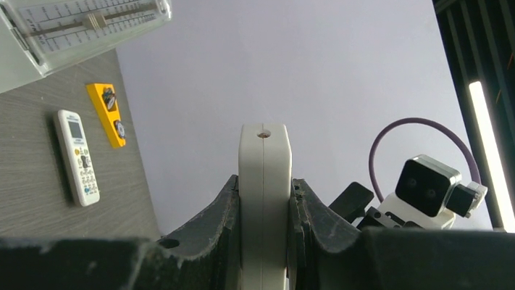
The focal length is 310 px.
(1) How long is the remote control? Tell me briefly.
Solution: About 129mm, I think.
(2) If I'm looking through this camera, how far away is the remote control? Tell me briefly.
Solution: Somewhere near 413mm.
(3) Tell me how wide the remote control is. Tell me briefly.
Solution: About 36mm across.
